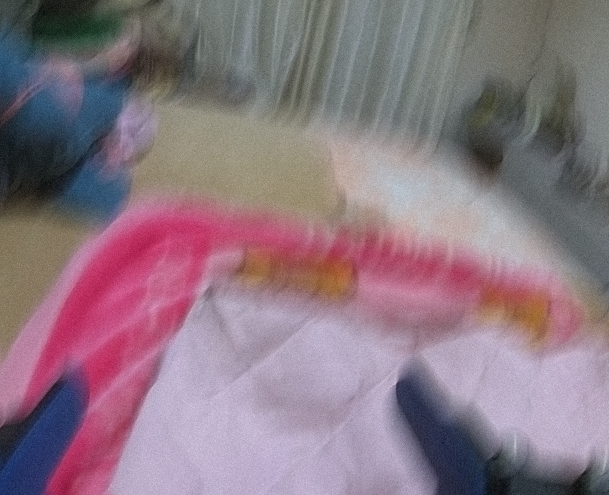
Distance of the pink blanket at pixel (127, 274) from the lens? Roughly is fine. around 41 centimeters
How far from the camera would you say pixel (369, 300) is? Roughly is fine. around 51 centimeters
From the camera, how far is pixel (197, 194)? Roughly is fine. around 68 centimeters
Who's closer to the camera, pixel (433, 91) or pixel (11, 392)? pixel (11, 392)
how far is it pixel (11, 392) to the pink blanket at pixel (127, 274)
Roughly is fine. around 20 centimeters
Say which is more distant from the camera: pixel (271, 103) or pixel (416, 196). pixel (271, 103)
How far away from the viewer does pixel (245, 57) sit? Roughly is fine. around 229 centimeters
